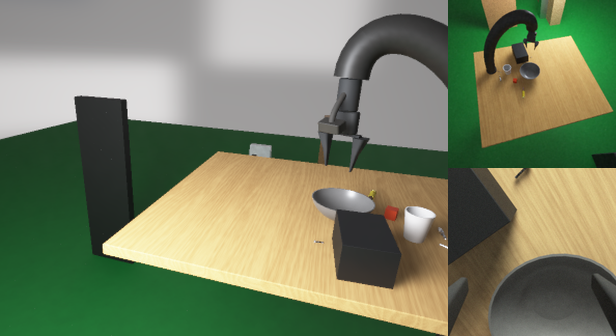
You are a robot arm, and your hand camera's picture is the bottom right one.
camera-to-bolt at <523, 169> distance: 26 cm
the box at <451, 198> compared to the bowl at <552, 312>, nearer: The box
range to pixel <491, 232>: 20 cm
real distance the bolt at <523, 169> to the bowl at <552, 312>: 20 cm
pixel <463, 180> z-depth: 19 cm
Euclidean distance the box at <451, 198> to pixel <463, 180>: 2 cm
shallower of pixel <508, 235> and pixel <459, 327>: Pixel <508, 235>
